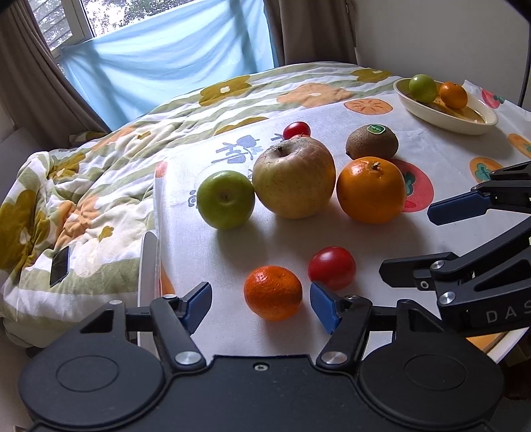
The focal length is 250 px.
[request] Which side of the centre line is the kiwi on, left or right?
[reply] right
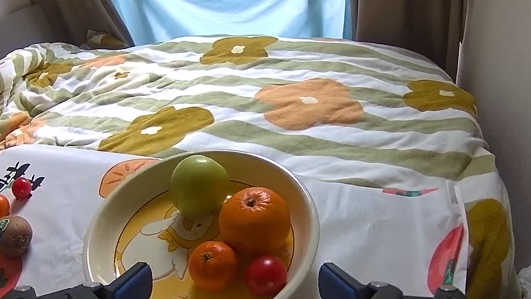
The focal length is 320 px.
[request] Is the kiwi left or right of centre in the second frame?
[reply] left
